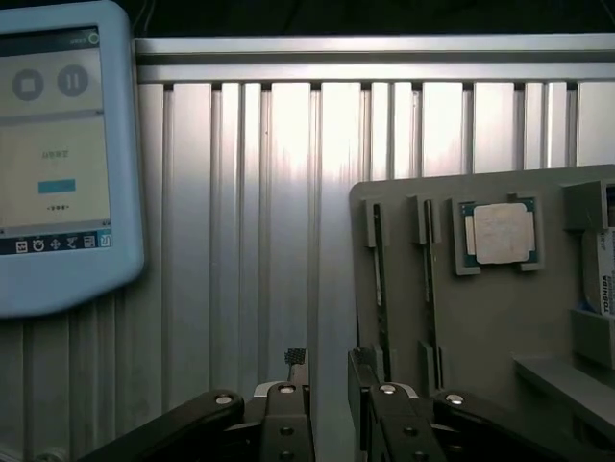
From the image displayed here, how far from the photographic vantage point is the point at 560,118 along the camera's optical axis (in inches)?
11.45

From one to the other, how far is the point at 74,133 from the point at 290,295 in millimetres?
201

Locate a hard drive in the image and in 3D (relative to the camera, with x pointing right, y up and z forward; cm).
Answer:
(601, 274), at (20.3, -2.7, 25.8)

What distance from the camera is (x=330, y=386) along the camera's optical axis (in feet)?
0.97

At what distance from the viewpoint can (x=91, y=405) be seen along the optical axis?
1.005 ft

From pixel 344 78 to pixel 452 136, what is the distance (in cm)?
9.6

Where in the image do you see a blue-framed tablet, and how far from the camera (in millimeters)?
(58, 154), 276 millimeters

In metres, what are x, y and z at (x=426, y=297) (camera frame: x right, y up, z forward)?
(0.090, -0.047, 0.286)

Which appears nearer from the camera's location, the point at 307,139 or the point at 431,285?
the point at 431,285

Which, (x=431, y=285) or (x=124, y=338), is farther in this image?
(x=124, y=338)

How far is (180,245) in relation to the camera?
0.991 feet

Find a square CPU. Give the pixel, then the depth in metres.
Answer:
(501, 233), 0.272 metres

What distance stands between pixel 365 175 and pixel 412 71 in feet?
0.29

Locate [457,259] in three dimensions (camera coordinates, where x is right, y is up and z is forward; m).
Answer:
(0.111, -0.017, 0.277)

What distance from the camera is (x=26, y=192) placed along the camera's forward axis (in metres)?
0.28

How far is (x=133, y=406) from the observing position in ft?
1.00

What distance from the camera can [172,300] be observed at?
0.992 feet

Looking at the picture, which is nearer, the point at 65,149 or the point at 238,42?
the point at 65,149

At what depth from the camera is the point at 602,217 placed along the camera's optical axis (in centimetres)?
24.7

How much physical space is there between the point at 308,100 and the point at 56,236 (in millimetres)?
216
